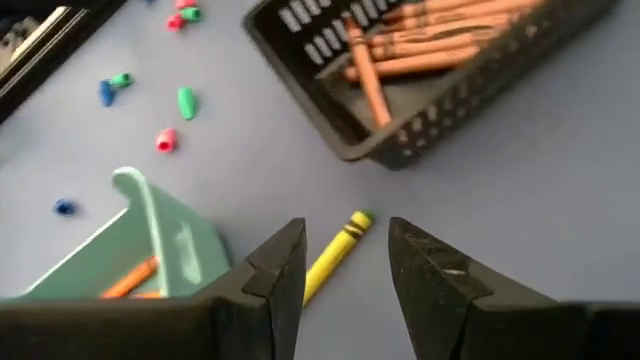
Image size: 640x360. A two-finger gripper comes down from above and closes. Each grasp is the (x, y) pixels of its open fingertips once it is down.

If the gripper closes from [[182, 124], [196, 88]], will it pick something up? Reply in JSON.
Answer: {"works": false, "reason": "slips"}

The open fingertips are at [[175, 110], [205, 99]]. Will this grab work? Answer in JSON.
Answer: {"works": true}

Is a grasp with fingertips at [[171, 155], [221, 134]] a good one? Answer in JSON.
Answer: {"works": false, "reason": "slips"}

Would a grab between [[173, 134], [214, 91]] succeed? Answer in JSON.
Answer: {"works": false, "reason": "finger_hits_object"}

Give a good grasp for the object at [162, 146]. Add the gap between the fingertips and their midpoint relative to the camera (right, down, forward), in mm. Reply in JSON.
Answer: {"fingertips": [[154, 148], [188, 135]], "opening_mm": 35, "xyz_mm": [-112, -30, 246]}

